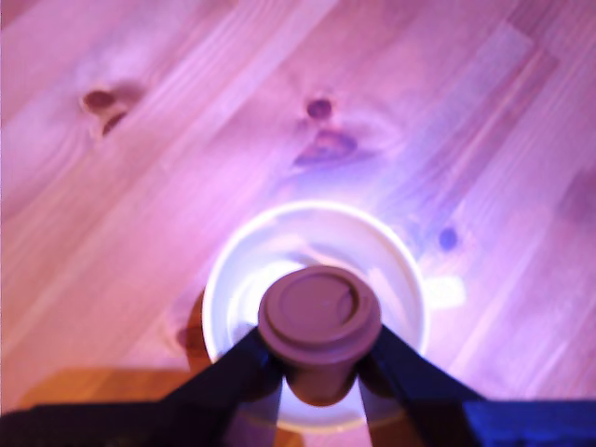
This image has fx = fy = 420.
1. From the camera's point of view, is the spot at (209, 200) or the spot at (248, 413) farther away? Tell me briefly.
That would be the spot at (209, 200).
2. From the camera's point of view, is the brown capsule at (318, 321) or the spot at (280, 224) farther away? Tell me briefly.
That would be the spot at (280, 224).
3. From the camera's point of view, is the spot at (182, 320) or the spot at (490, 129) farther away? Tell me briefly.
That would be the spot at (490, 129).
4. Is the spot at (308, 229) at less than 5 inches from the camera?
no
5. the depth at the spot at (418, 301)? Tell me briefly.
6.2 inches.
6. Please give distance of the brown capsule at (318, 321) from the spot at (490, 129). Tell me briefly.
I'd say 8.7 inches.
